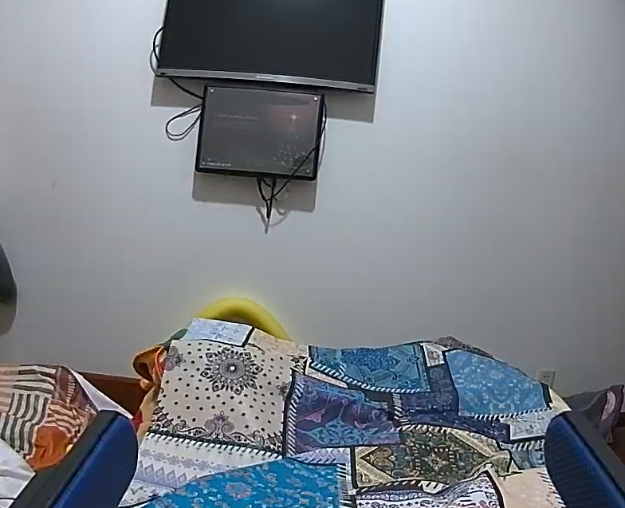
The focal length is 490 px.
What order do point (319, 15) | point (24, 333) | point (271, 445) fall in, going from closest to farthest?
point (271, 445) < point (319, 15) < point (24, 333)

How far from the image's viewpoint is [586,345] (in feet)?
6.01

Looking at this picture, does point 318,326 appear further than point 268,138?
Yes

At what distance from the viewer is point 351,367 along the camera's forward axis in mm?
975

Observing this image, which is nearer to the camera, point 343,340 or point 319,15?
point 319,15

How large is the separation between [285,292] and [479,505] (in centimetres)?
129.5

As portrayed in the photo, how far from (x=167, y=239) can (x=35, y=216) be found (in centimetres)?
52.7

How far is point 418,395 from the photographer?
92.3 centimetres

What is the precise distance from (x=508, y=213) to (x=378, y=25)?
82.9 centimetres

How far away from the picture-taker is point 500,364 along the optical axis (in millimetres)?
986

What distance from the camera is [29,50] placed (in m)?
1.51

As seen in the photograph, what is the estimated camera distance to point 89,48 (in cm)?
153.3

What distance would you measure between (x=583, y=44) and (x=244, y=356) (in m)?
1.80

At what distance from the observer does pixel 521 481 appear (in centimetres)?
53.3

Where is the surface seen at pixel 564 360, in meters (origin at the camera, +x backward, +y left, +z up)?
(-1.832, -1.054, -0.439)

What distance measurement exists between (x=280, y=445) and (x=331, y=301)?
39.35 inches

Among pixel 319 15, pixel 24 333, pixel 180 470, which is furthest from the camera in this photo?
pixel 24 333

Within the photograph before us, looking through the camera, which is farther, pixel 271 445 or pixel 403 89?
pixel 403 89

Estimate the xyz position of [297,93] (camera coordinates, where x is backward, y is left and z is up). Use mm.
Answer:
(-1544, 52, 523)

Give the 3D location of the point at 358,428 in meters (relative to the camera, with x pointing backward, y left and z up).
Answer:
(-0.821, -0.079, -0.306)

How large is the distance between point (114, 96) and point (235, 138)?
1.588 feet

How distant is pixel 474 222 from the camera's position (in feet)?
5.63

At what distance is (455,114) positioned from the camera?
1659mm
